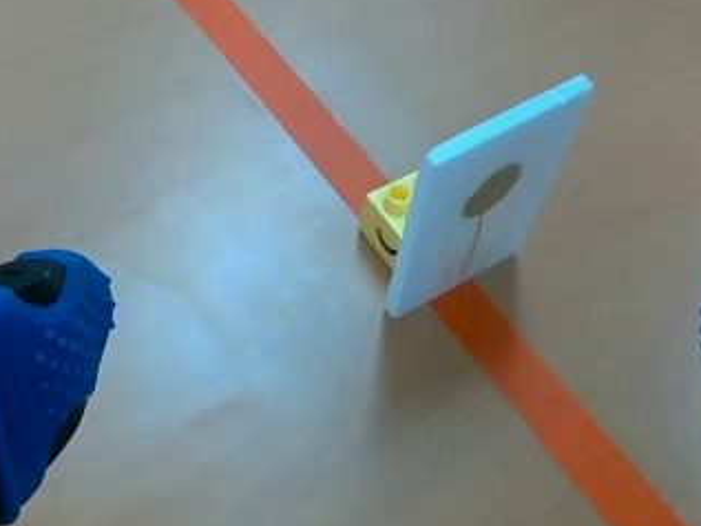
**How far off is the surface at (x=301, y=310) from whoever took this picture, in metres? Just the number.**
0.285

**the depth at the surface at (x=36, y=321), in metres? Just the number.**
0.098

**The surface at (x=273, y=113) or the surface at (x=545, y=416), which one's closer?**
surface at (x=545, y=416)

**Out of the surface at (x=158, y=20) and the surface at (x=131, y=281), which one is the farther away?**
surface at (x=158, y=20)

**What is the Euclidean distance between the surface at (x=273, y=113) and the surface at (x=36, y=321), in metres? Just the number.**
0.235

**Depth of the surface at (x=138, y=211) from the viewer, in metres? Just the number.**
0.295

